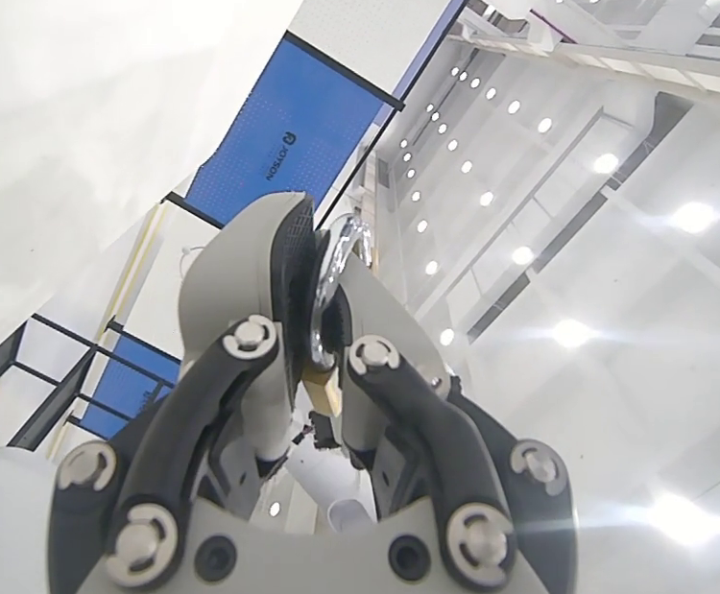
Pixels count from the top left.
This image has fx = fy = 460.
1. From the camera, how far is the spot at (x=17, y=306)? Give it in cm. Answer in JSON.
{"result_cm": 27.3}
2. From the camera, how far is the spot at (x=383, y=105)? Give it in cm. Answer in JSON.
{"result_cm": 295.6}
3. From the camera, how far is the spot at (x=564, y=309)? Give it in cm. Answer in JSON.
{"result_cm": 805.3}
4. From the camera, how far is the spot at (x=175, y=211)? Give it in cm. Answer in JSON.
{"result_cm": 400.0}
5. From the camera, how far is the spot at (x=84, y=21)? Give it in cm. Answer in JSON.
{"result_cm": 14.4}
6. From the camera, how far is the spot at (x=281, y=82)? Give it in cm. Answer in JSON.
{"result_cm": 296.5}
